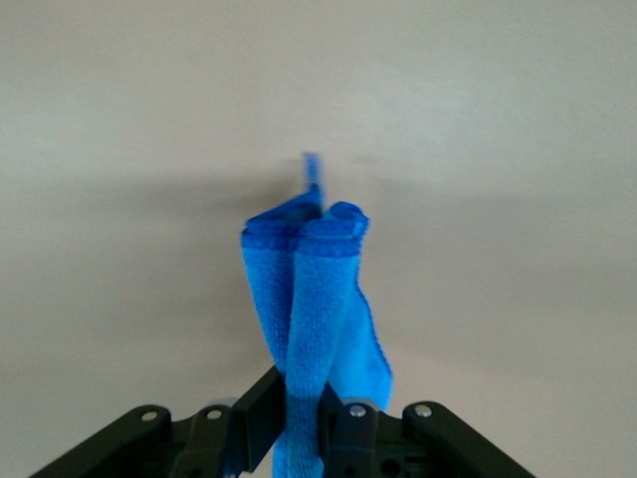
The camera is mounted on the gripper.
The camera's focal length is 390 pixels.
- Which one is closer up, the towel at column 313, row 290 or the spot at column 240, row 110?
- The towel at column 313, row 290
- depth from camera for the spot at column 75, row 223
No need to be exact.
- Approx. 32 cm
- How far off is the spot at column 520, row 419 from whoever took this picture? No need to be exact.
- Approx. 35 cm
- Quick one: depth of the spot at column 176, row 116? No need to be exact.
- Approx. 30 cm
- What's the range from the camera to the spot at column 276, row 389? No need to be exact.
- Approx. 14 cm
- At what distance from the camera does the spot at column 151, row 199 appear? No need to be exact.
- Approx. 31 cm
